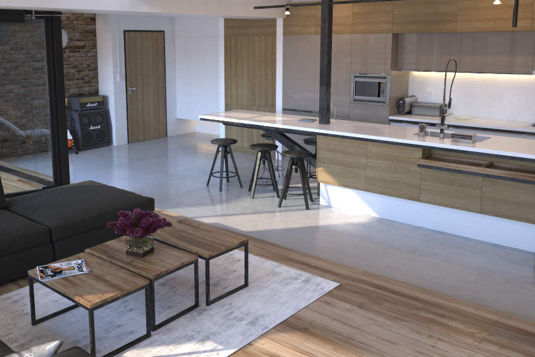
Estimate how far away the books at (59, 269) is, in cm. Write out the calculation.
Endpoints: (37, 274), (86, 265)
True size ≈ 29.7 cm
Size in pixels = √((86 − 37)² + (274 − 265)²) = 50 px
Focal length ≈ 540 px
Distance from the camera = focal length × true size ÷ size in pixels = 540 × 29.7 ÷ 50 = 320.8 cm
